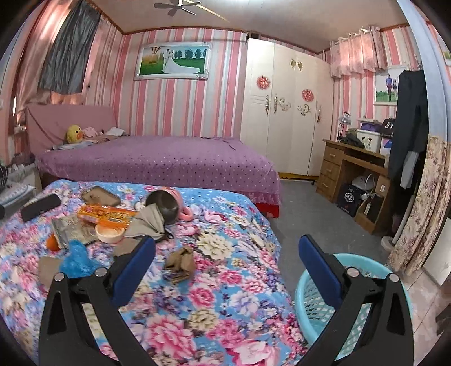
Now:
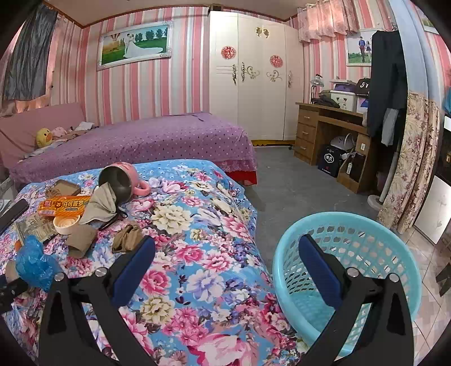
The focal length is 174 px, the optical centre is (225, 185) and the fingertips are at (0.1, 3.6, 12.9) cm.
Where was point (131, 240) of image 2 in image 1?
[186, 262]
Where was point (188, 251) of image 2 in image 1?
[229, 275]
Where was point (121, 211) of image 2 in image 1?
[168, 233]
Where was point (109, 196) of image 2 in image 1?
[158, 217]
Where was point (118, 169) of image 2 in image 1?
[166, 194]
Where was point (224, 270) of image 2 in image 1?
[259, 292]
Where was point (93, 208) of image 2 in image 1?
[139, 225]
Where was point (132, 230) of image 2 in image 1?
[186, 253]
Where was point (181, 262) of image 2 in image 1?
[224, 283]
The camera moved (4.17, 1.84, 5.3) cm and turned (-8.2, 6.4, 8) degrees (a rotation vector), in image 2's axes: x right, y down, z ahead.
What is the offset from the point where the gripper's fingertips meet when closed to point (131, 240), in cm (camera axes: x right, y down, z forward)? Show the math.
Same point in image 1: (186, 262)
Lens distortion: too large to triangulate
Depth by eye ~ 16.9 cm
Right of the camera ~ -10.7 cm
Down from the camera ~ 6.3 cm
From the fingertips = (right, down, depth) - fingertips = (-10.7, 6.3, 16.9) - (0.1, 3.6, 12.9) = (-10.8, 2.7, 4.0) cm
Between the fingers? no
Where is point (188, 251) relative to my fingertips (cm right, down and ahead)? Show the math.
Same point in image 1: (229, 275)
Lens distortion: too large to triangulate
Depth by eye ~ 20.2 cm
Right of the camera ~ -4.7 cm
Down from the camera ~ 8.3 cm
From the fingertips = (right, down, depth) - fingertips = (-4.7, 8.3, 20.2) - (0.1, 3.6, 12.9) = (-4.8, 4.7, 7.3) cm
Between the fingers? no
